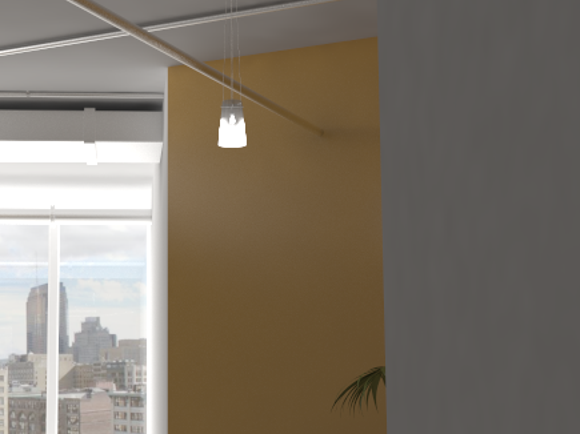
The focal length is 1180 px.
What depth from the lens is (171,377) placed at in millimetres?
9558

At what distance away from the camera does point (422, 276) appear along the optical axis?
1455 millimetres

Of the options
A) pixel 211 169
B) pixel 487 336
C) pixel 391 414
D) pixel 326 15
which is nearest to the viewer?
pixel 487 336

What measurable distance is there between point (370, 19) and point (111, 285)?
31.8 feet

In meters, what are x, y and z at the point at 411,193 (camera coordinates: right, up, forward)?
(0.15, 0.03, 1.51)

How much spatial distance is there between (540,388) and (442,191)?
0.37 metres

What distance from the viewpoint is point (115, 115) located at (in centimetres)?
1101

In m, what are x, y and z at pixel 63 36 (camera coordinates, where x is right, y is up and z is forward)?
(-1.75, 1.40, 9.05)

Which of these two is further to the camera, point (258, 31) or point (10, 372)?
point (10, 372)

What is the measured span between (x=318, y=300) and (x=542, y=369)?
8.14 meters

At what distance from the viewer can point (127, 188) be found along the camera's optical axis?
15651 mm

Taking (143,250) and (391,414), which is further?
(143,250)

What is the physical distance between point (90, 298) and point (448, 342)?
54.3 ft

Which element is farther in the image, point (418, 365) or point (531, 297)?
point (418, 365)

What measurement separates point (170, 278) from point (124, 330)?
809 cm

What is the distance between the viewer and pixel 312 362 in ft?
29.9

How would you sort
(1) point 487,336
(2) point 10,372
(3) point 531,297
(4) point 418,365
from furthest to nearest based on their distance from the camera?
(2) point 10,372 > (4) point 418,365 > (1) point 487,336 > (3) point 531,297

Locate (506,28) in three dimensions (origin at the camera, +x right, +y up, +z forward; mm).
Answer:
(203, 179, 1153)

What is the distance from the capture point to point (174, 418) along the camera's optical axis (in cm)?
949

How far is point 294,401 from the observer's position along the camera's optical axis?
9.13m

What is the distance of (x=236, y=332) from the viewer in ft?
30.8

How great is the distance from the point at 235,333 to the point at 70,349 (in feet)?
28.1

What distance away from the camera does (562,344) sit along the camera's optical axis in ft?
3.28
